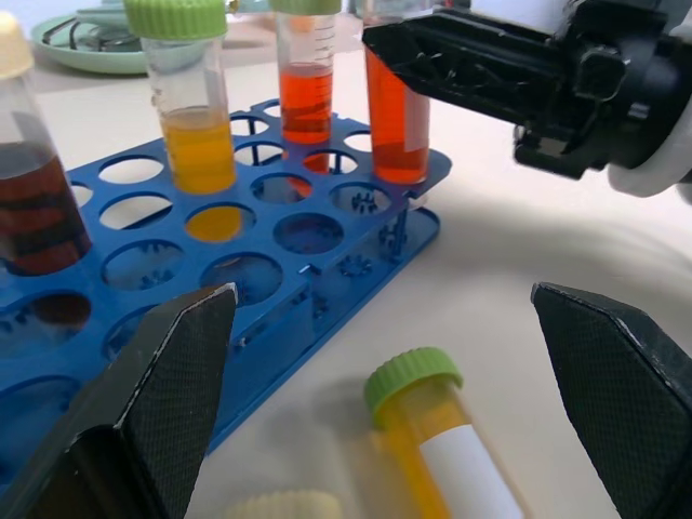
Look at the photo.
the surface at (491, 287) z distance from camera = 21.6 centimetres
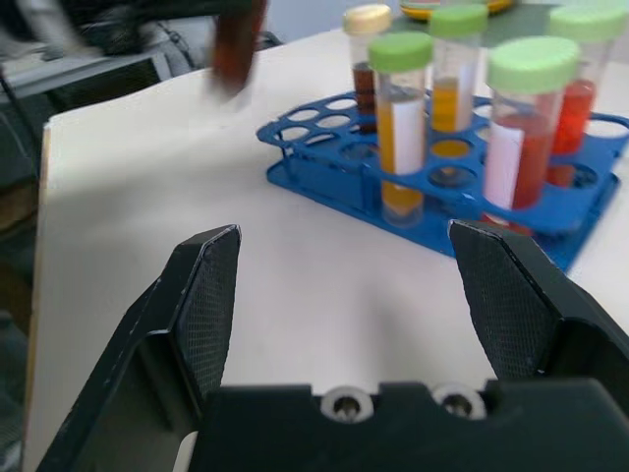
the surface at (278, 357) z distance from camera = 19.7 centimetres
